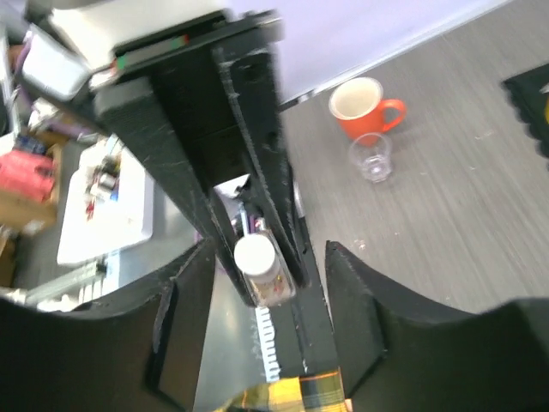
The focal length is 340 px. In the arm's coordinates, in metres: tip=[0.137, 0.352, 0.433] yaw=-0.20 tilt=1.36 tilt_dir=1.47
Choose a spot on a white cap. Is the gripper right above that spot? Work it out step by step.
White cap: pixel (254, 249)
Spot straight below the gripper: (286, 258)
Offset right in the image ≈ 0.004 m
Offset up in the image ≈ -0.008 m (measured parallel to the ground, though from here the point appears above the landing spot)
Image right, in the arm's axes = (cos(yaw), sin(yaw)) = (cos(-0.20), sin(-0.20)) = (0.980, -0.199)
Image up, in the arm's axes = (-sin(yaw), cos(yaw)) = (0.199, 0.980)
Move = offset right * image right + offset up * image up = 0.004 * (0.980, -0.199) + (-0.008) * (0.199, 0.980) = (0.002, -0.009) m
New position = tip + move = (0.137, 0.352) + (0.002, -0.009) = (0.139, 0.343) m
Length of the move = sqrt(0.002^2 + (-0.009)^2) = 0.009 m
Lined up (within 0.02 m)? 0.009 < 0.02, so yes
